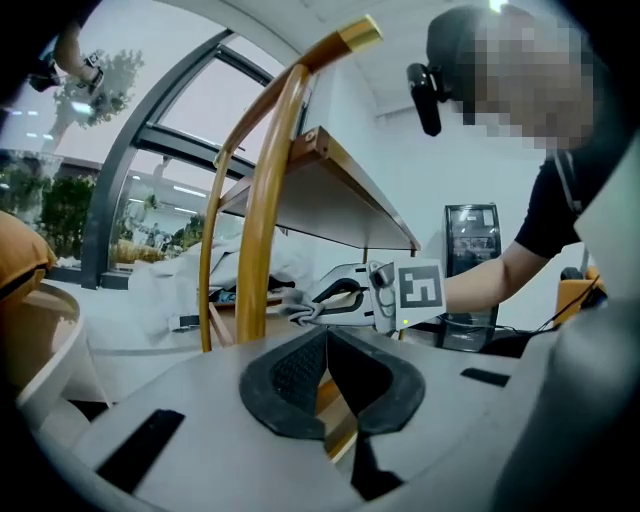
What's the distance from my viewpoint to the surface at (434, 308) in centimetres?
14.2

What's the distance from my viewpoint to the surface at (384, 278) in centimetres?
18.1

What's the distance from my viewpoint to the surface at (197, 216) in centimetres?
62.1

